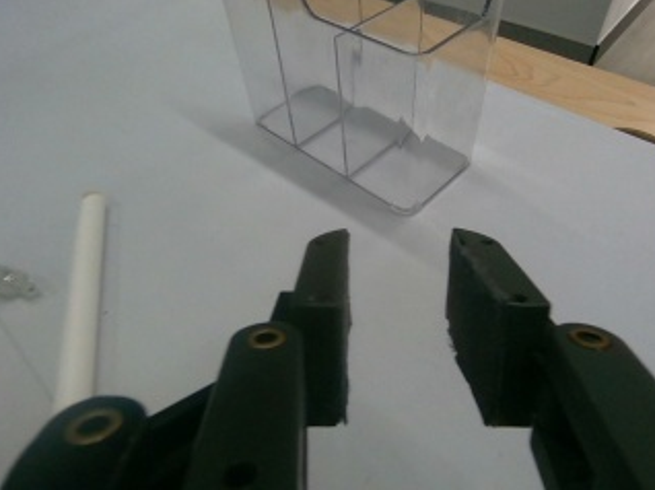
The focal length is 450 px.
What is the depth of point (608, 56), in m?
1.49
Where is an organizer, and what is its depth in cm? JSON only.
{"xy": [367, 89], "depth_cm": 18.8}
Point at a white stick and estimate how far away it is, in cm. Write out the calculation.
Pixel: (85, 295)
Opposite edges: (66, 302), (98, 306)
Size in pixels = √((98 - 66)² + (306 - 302)²) = 32 px
Physical size ≈ 1.3 cm
Depth = focal length × physical size / size in pixels = 450 × 1.3 / 32 = 18.3 cm
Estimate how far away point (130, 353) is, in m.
0.18
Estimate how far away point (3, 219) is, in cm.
23.7
